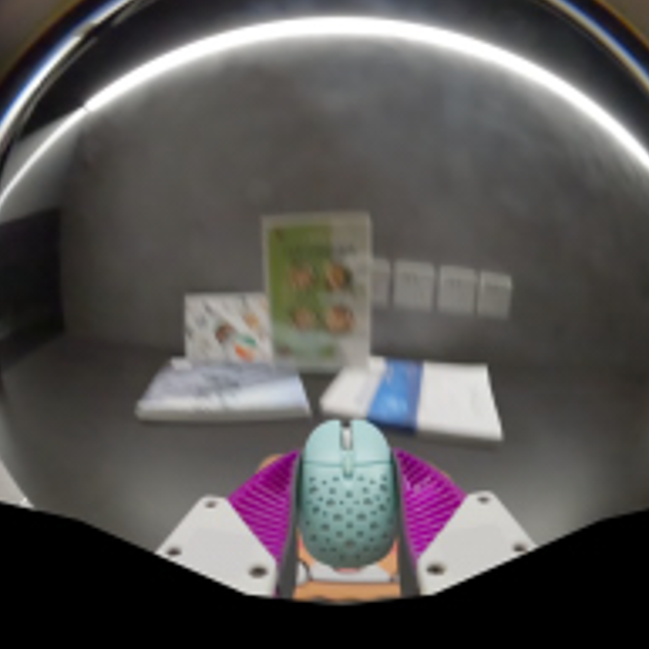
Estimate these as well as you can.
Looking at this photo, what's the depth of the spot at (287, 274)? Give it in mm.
581
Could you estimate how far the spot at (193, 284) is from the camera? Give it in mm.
688
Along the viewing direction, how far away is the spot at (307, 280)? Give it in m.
0.579
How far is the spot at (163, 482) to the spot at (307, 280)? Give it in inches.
17.3
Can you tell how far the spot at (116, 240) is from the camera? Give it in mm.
681
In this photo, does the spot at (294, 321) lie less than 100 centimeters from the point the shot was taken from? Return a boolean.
True
